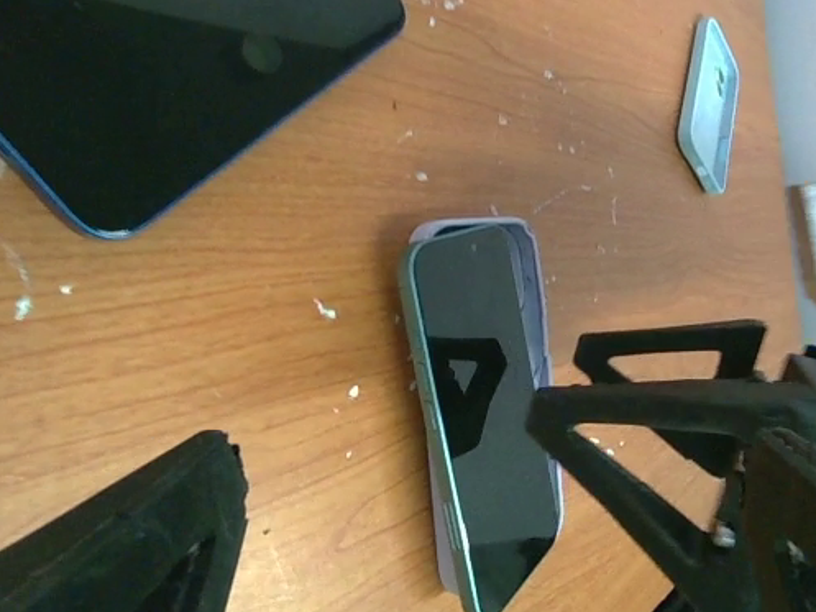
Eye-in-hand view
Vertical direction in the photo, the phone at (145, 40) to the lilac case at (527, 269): down.
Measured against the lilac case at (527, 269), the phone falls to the left in the image.
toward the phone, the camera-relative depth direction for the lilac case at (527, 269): closer
